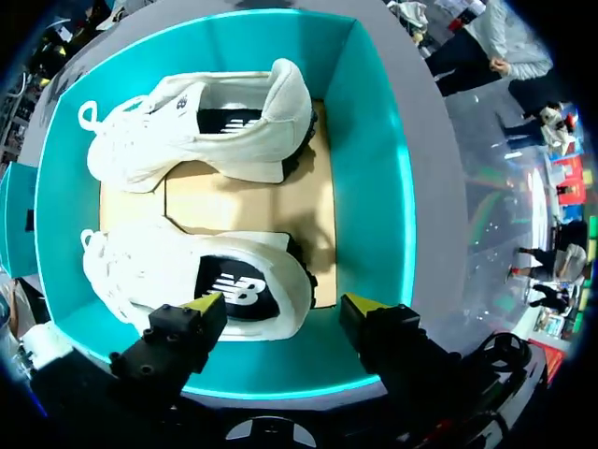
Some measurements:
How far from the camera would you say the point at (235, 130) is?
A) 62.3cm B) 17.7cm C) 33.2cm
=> B
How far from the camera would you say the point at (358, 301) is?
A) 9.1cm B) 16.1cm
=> A
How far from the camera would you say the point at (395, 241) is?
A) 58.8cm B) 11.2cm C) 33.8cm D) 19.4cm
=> B
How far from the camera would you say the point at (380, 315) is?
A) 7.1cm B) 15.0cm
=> A
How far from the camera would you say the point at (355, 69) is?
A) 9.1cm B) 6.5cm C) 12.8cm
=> C
